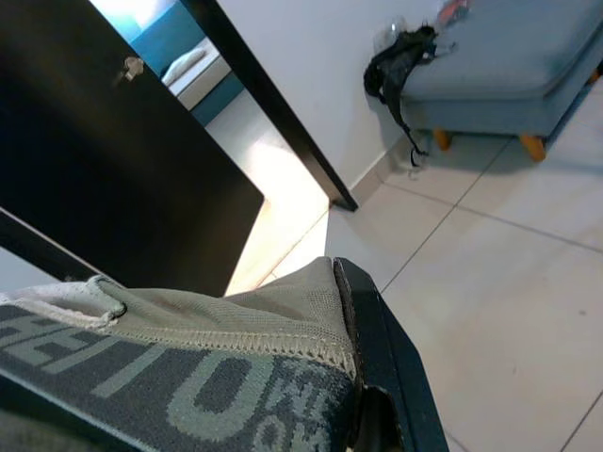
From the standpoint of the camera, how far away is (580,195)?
929mm

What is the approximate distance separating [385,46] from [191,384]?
4.316ft

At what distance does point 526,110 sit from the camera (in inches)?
35.98

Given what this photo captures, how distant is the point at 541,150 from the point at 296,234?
81.9cm

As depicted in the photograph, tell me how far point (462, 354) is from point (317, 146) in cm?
72.0

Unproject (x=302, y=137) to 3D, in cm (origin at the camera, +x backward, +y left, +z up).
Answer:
(-120.0, -0.6, 26.1)

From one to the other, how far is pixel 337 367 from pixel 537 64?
1008mm

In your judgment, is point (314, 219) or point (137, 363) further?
point (314, 219)

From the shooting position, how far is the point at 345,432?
0.062 m

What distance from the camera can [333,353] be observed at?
7.0 centimetres

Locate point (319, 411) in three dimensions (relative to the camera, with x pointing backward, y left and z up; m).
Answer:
(-0.063, -0.003, -0.031)

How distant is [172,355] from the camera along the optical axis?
0.076 metres

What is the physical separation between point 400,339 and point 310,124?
1.156 metres

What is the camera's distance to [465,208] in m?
1.094

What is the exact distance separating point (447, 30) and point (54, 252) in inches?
49.62

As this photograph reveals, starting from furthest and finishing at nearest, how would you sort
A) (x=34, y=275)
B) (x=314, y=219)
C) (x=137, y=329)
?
1. (x=314, y=219)
2. (x=34, y=275)
3. (x=137, y=329)

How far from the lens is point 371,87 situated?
47.64 inches

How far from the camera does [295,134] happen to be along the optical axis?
121.2cm

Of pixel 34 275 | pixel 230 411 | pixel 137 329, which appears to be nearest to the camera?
pixel 230 411

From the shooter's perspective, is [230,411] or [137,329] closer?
[230,411]

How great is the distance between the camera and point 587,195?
92.0cm

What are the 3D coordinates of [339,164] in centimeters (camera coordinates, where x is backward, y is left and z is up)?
(-127.7, -12.9, 18.9)

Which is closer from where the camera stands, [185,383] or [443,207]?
[185,383]
